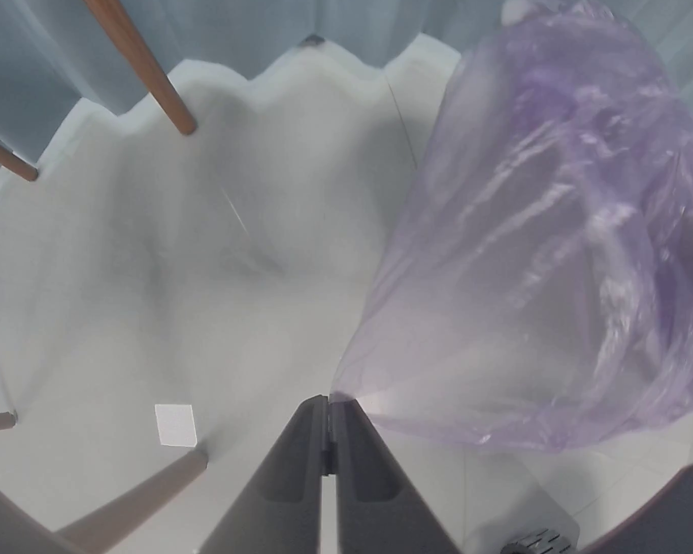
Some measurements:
Looking through the camera, the point at (105, 207) is about 26.8 cm away.
The scene depth at the point at (273, 359) is 26.4 cm.
The Euclidean distance from the point at (106, 338) to the point at (227, 316) measures 16.6 cm.
